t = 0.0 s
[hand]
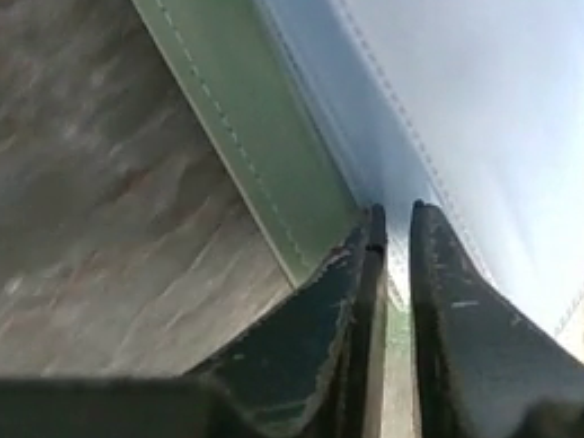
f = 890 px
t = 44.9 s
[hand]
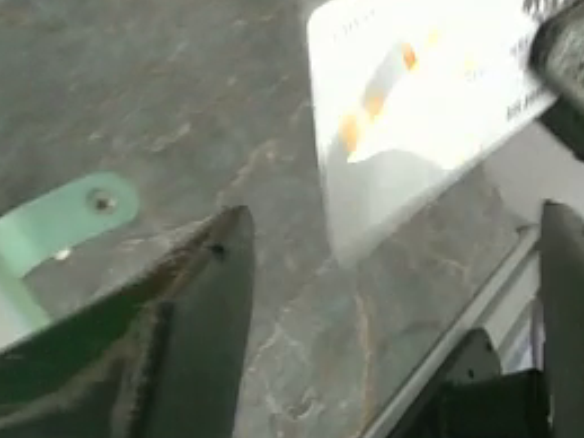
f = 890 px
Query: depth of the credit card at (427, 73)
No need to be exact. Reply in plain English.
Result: It's about 17 centimetres away.
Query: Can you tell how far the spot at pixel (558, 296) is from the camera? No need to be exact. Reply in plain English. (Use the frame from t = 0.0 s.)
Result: I'd say 17 centimetres.
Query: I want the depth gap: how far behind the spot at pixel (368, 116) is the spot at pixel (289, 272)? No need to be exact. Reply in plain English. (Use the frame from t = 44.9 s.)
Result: My estimate is 30 centimetres.
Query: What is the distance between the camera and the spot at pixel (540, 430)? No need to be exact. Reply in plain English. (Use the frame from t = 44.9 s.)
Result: About 48 centimetres from the camera.
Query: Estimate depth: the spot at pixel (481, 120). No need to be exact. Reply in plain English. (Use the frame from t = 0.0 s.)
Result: Roughly 14 centimetres.
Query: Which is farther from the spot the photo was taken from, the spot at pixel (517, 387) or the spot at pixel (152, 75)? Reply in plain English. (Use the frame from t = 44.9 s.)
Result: It's the spot at pixel (517, 387).
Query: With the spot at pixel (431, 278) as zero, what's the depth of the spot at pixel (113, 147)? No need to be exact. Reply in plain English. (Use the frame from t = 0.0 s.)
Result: 2 centimetres.
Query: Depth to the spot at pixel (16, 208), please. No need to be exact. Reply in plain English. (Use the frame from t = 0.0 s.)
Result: Looks like 13 centimetres.
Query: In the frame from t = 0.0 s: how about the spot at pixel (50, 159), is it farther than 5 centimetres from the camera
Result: Yes
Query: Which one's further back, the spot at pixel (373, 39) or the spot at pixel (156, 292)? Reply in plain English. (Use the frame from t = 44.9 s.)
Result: The farther one is the spot at pixel (373, 39).
